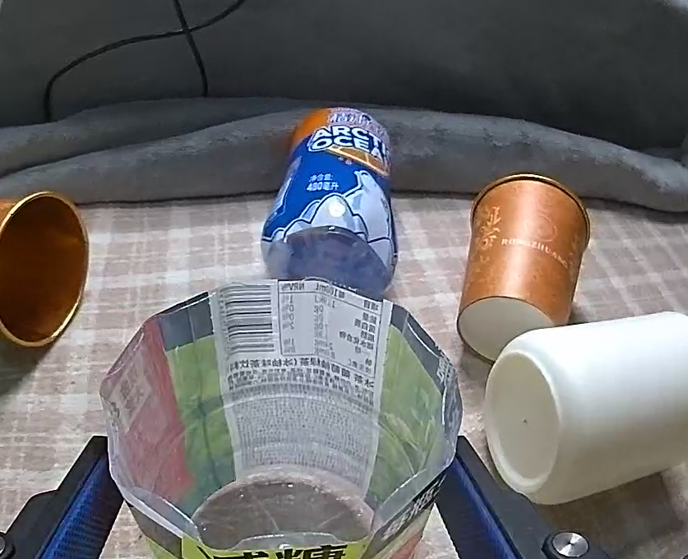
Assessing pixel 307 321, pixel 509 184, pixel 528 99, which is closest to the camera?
pixel 307 321

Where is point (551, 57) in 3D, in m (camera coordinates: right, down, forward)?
(0.170, -0.177, 0.354)

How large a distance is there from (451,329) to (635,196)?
0.257 m

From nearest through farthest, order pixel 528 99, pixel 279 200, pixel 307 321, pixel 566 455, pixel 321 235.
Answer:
pixel 307 321, pixel 566 455, pixel 321 235, pixel 279 200, pixel 528 99

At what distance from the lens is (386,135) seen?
0.306 metres

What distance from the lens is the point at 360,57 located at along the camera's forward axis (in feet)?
1.066

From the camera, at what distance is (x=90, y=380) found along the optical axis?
20.7 centimetres

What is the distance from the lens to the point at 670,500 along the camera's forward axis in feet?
0.651

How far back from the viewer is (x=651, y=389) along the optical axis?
0.541ft

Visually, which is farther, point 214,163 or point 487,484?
point 214,163

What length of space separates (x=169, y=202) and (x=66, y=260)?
0.302ft

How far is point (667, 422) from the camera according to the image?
0.165m

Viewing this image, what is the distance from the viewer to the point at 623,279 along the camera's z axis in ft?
1.073

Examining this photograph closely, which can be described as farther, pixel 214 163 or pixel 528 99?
pixel 528 99

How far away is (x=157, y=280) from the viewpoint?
260 mm

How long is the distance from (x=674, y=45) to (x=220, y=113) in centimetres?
41.1

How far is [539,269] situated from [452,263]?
86 millimetres

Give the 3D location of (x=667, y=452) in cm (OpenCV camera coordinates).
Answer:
(13.9, 6.9, 17.2)

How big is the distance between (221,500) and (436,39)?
12.55 inches

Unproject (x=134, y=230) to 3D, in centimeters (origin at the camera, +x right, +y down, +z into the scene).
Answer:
(-12.6, -3.1, 28.7)

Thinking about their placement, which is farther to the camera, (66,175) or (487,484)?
(66,175)

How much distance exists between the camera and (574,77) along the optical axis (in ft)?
1.219

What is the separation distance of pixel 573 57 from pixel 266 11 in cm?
24.7
